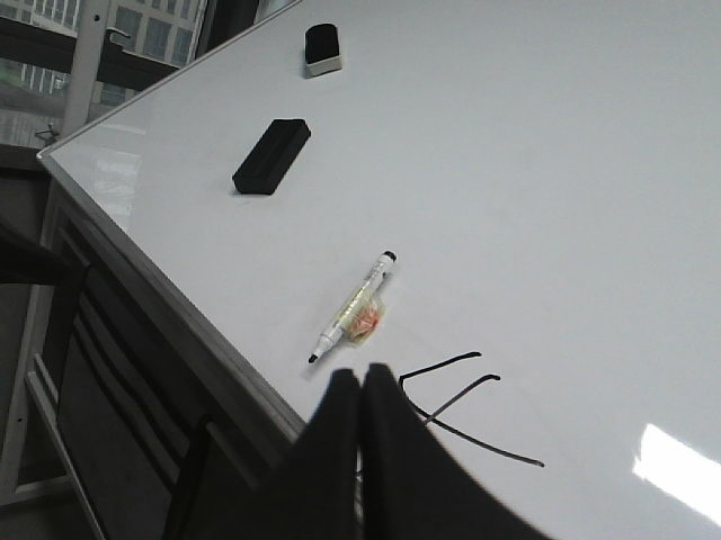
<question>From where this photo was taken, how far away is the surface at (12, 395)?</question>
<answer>1104 millimeters</answer>
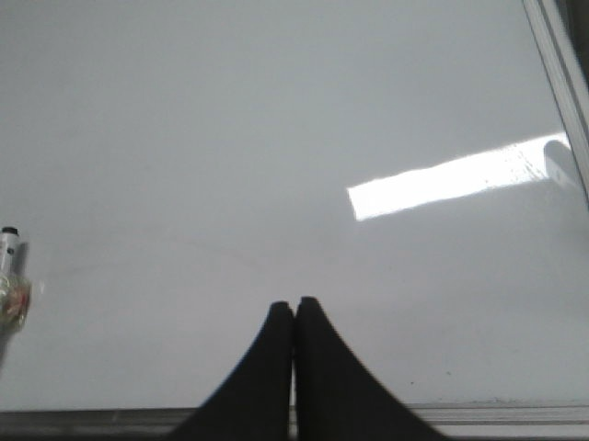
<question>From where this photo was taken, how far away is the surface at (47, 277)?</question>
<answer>416 millimeters</answer>
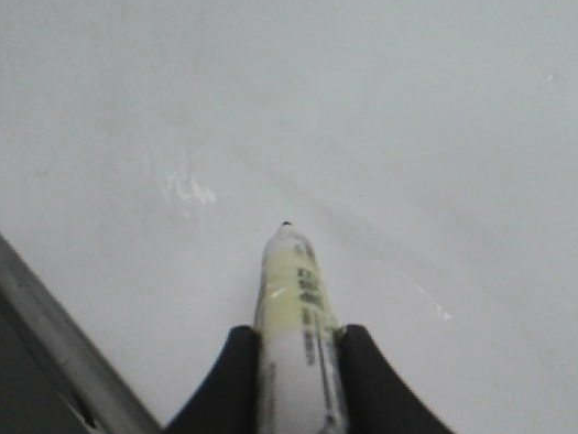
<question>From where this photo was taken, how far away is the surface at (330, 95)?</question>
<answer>238 millimeters</answer>
